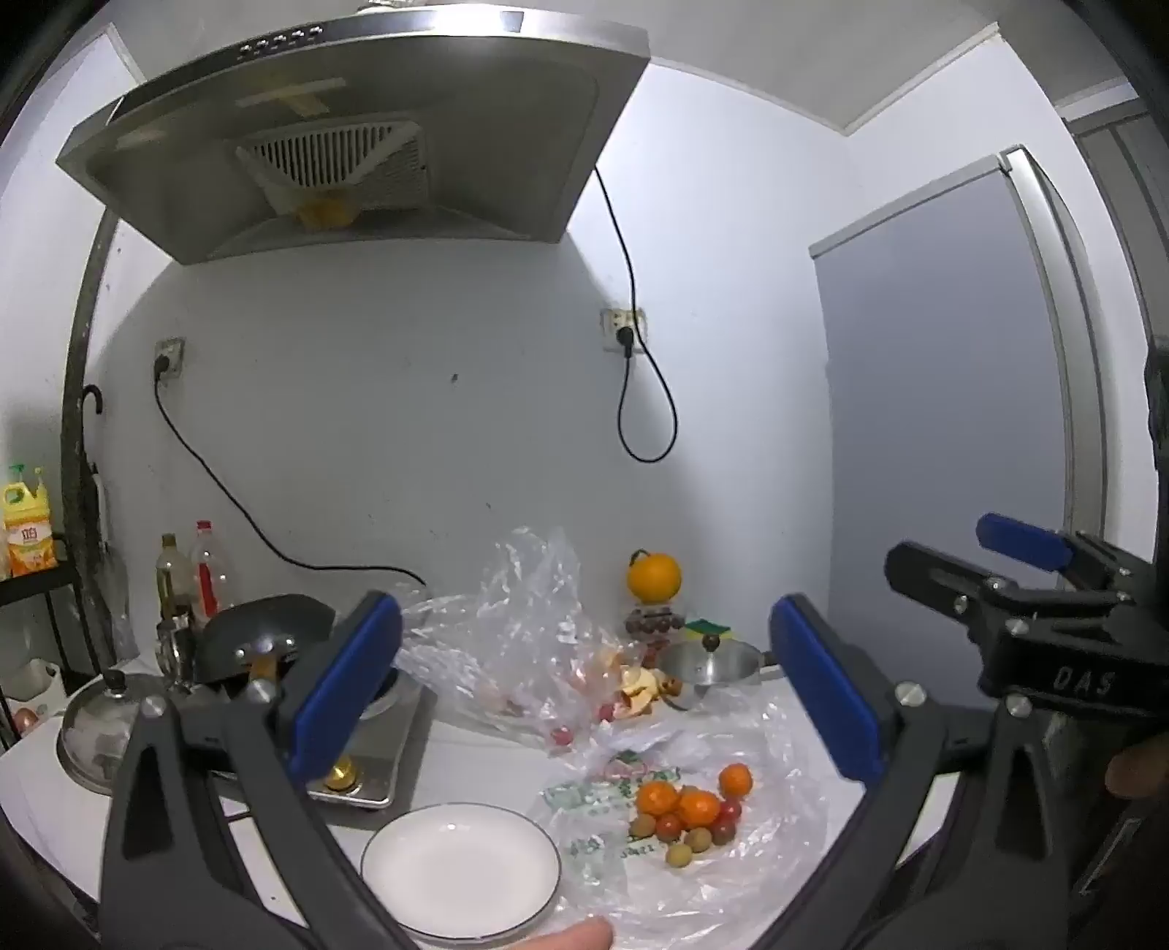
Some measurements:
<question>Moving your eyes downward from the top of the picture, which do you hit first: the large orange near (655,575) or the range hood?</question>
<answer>the range hood</answer>
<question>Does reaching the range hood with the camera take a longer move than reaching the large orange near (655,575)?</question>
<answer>no</answer>
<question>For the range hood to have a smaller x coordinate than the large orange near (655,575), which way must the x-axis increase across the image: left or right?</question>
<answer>right</answer>
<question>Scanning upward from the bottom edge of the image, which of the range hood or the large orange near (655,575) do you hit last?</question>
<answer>the range hood</answer>
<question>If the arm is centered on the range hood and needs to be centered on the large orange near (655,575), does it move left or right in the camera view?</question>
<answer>right</answer>
